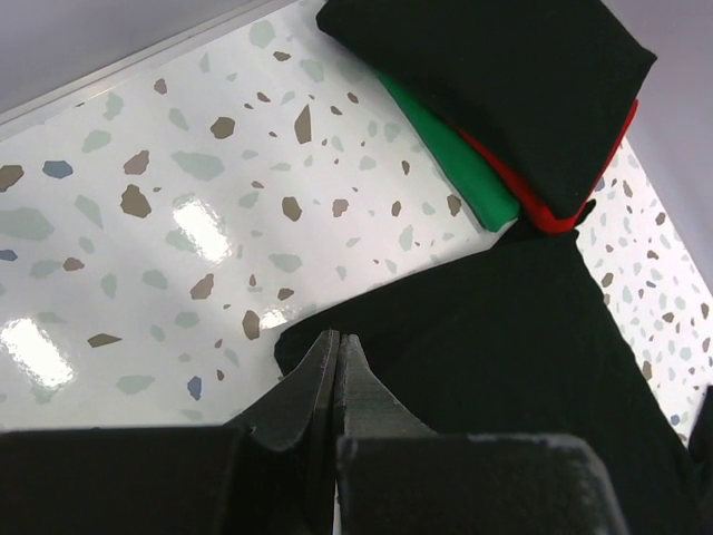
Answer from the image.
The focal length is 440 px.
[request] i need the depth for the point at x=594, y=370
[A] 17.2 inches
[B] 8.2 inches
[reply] [A] 17.2 inches
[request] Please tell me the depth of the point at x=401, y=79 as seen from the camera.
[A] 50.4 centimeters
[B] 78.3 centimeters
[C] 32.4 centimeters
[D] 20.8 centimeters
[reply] [C] 32.4 centimeters
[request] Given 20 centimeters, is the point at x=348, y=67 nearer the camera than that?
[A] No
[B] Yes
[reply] [A] No
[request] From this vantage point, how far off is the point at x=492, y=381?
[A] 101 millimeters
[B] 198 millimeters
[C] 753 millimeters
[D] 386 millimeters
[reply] [D] 386 millimeters
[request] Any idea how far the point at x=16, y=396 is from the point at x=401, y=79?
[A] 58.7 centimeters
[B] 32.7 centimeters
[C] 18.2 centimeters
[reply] [B] 32.7 centimeters
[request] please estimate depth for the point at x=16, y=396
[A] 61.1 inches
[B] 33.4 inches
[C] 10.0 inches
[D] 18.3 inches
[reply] [C] 10.0 inches
